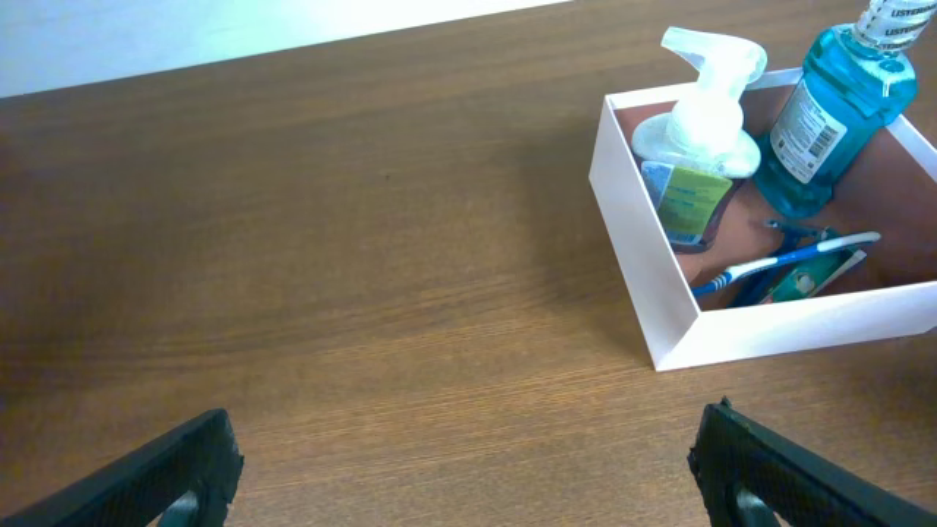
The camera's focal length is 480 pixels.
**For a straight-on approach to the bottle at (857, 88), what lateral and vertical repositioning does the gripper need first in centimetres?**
25 cm to the right / 4 cm up.

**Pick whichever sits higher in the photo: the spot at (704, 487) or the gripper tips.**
The gripper tips.

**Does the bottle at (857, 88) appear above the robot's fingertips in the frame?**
Yes.

